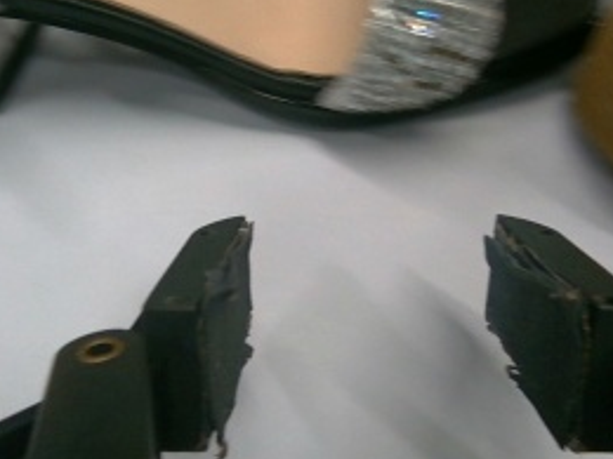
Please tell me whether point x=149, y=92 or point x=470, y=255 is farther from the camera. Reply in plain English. I think point x=149, y=92.
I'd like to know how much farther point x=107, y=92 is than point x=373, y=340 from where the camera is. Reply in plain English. By about 0.049m.
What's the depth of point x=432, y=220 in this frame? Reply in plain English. Roughly 0.132m.
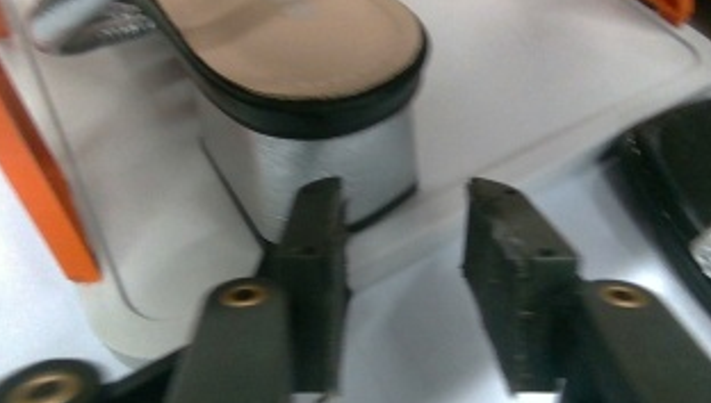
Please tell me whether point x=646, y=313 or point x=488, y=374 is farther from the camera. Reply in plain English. I think point x=488, y=374.
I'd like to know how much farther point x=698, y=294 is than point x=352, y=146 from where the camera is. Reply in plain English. By about 0.024m.
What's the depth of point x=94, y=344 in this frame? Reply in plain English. Roughly 0.127m.
